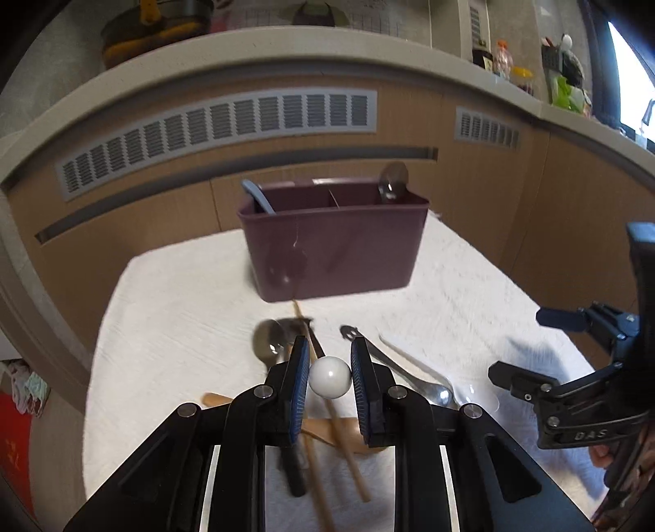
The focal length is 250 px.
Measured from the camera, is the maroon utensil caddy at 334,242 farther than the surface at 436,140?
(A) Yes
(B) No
(B) No
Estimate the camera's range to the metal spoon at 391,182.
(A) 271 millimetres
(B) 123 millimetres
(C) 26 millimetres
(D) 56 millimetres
(A) 271 millimetres
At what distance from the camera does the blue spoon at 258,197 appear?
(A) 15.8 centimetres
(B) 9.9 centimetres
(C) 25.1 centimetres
(C) 25.1 centimetres
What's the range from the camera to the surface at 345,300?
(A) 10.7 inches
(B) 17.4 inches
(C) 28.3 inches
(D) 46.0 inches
(A) 10.7 inches
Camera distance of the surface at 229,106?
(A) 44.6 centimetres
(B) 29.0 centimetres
(B) 29.0 centimetres
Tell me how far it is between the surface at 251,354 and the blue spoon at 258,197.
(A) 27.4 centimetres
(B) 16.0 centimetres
(B) 16.0 centimetres
